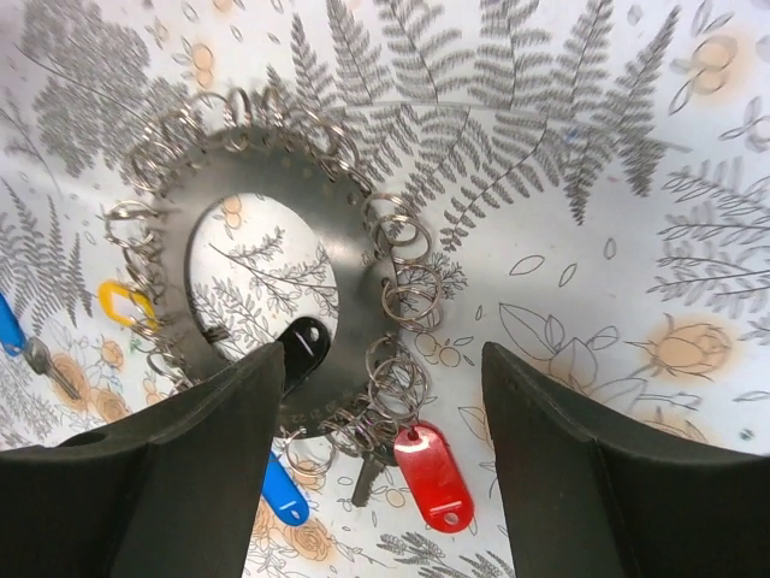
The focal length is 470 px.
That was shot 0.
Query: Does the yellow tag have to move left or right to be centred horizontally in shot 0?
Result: Right
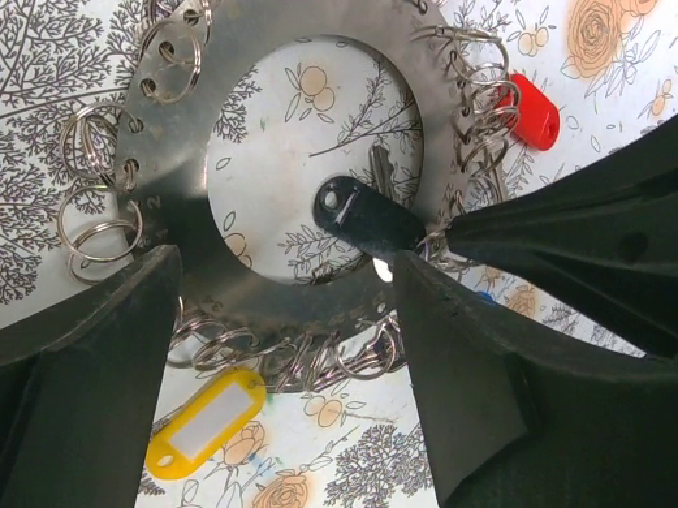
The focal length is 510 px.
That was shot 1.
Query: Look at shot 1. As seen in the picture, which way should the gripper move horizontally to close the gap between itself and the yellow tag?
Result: Left
